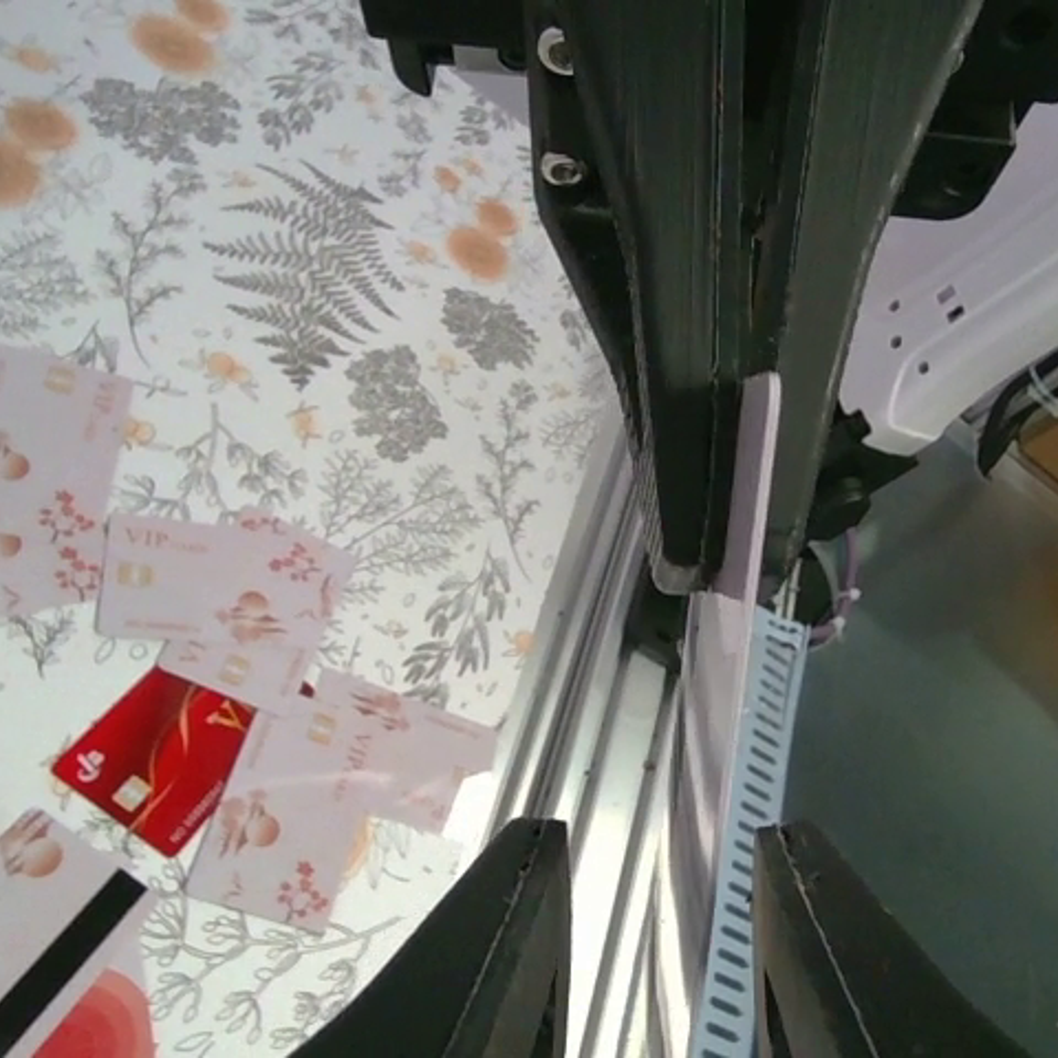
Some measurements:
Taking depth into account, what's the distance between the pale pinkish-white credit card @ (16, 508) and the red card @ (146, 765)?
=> 113 millimeters
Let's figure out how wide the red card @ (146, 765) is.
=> 51 millimeters
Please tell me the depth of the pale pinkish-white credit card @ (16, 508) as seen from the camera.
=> 365 millimeters
